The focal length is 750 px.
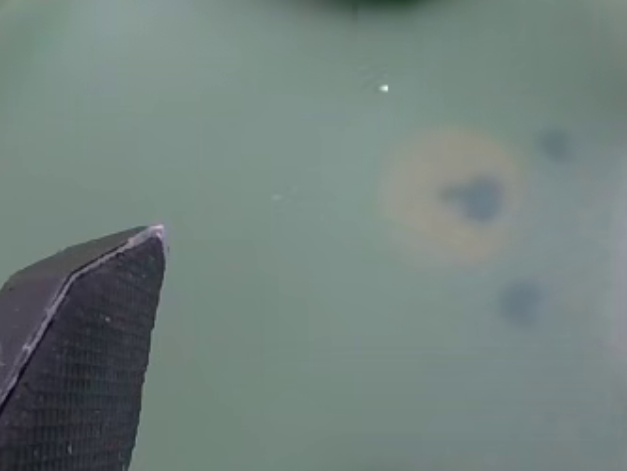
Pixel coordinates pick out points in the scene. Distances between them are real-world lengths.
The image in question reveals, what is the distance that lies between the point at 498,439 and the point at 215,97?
0.12m

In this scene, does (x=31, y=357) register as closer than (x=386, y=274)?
Yes

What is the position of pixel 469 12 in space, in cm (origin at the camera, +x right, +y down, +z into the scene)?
(5.0, -7.1, 23.1)

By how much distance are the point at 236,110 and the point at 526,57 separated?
0.292 feet

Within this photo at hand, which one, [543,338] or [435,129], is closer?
[543,338]

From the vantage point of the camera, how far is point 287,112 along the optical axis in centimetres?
20.0

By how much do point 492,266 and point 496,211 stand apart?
0.02 metres

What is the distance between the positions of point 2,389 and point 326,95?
15.3cm

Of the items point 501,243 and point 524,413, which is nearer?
point 524,413

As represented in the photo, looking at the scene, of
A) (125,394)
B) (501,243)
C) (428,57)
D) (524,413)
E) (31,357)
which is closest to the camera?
(31,357)

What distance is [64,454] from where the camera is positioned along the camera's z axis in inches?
2.88

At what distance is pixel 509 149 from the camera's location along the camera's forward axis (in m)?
0.20

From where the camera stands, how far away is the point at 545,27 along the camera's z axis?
22.7 cm

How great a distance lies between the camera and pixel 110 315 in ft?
0.28

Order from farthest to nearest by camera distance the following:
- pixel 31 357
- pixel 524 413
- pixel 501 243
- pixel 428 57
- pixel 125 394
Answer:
pixel 428 57 > pixel 501 243 > pixel 524 413 > pixel 125 394 > pixel 31 357

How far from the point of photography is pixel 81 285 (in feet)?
0.26

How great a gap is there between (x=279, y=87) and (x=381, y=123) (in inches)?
1.21

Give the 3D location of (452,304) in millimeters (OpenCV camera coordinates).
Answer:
(31, 15, 166)

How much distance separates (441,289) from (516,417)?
0.03 metres

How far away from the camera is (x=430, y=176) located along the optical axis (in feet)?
0.62

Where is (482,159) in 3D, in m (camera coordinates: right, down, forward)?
(0.045, -0.020, 0.192)

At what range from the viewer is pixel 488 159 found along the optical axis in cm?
19.2

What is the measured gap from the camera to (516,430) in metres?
0.15
